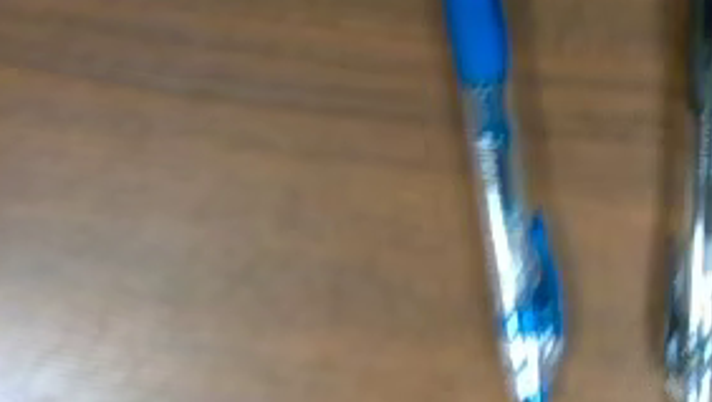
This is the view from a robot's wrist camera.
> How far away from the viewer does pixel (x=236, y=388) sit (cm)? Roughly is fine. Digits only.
22
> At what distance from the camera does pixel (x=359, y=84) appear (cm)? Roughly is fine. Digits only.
19
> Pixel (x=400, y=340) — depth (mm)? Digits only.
207
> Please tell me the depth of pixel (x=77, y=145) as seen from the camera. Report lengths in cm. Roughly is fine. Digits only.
21
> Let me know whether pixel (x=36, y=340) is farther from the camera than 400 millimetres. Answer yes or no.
No.
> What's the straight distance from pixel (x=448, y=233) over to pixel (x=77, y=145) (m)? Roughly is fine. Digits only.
0.09
